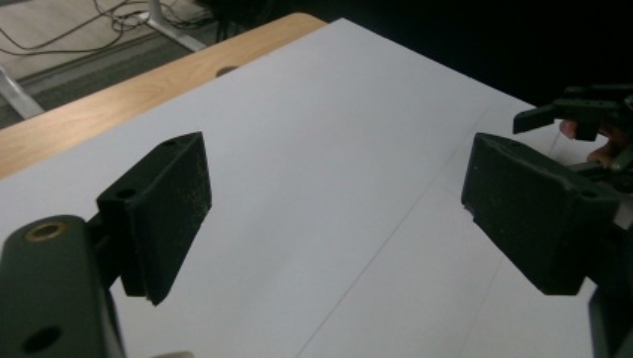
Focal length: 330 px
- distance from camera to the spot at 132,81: 45.3 centimeters
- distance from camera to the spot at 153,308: 23.6 centimeters
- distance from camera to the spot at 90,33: 181.6 centimeters
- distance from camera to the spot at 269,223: 29.5 centimeters
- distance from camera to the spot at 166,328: 22.8 centimeters
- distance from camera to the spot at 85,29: 184.3 centimeters
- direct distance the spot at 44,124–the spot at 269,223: 31.0 centimeters
